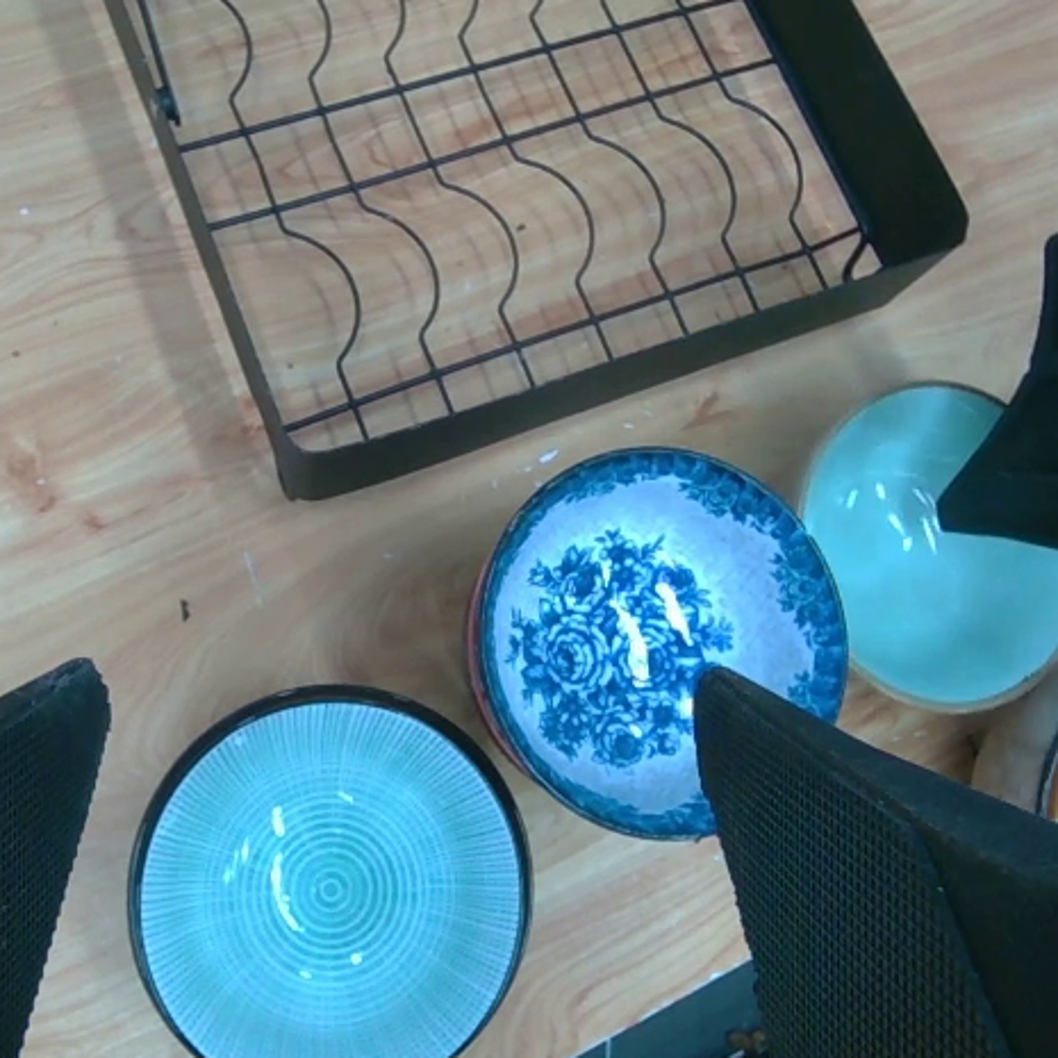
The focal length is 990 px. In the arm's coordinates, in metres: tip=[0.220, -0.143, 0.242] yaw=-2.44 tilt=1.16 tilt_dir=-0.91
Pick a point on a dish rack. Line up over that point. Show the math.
Dish rack: at (535, 203)
Spot straight below the gripper: (347, 762)
Gap right in the picture: about 0.077 m
Gap up in the picture: about 0.252 m
Picture right, in the arm's axes = (cos(yaw), sin(yaw)) = (cos(-2.44), sin(-2.44)) = (-0.764, -0.645)
Picture up, in the arm's axes = (-sin(yaw), cos(yaw)) = (0.645, -0.764)
Move = gap right * picture right + gap up * picture up = 0.077 * (-0.764, -0.645) + 0.252 * (0.645, -0.764) = (0.104, -0.242) m
New position = tip + move = (0.220, -0.143) + (0.104, -0.242) = (0.324, -0.385) m
Distance to move = sqrt(0.104^2 + (-0.242)^2) = 0.263 m
Lined up before moving (within 0.02 m)? 0.263 >= 0.02, so no
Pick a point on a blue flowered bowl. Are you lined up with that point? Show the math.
Blue flowered bowl: at (656, 581)
Spot straight below the gripper: (347, 762)
Gap right in the picture: about 0.102 m
Gap up in the picture: about 0.064 m
Picture right, in the arm's axes = (cos(yaw), sin(yaw)) = (cos(-2.44), sin(-2.44)) = (-0.764, -0.645)
Picture up, in the arm's axes = (-sin(yaw), cos(yaw)) = (0.645, -0.764)
Move = gap right * picture right + gap up * picture up = 0.102 * (-0.764, -0.645) + 0.064 * (0.645, -0.764) = (-0.037, -0.115) m
New position = tip + move = (0.220, -0.143) + (-0.037, -0.115) = (0.183, -0.258) m
Distance to move = sqrt((-0.037)^2 + (-0.115)^2) = 0.121 m
Lined up (within 0.02 m)? 0.121 >= 0.02, so no
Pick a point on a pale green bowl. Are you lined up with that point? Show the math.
Pale green bowl: at (963, 601)
Spot straight below the gripper: (347, 762)
Gap right in the picture: about 0.228 m
Gap up in the picture: about 0.067 m
Picture right, in the arm's axes = (cos(yaw), sin(yaw)) = (cos(-2.44), sin(-2.44)) = (-0.764, -0.645)
Picture up, in the arm's axes = (-sin(yaw), cos(yaw)) = (0.645, -0.764)
Move = gap right * picture right + gap up * picture up = 0.228 * (-0.764, -0.645) + 0.067 * (0.645, -0.764) = (-0.131, -0.198) m
New position = tip + move = (0.220, -0.143) + (-0.131, -0.198) = (0.089, -0.341) m
Distance to move = sqrt((-0.131)^2 + (-0.198)^2) = 0.237 m
Lined up (within 0.02 m)? 0.237 >= 0.02, so no
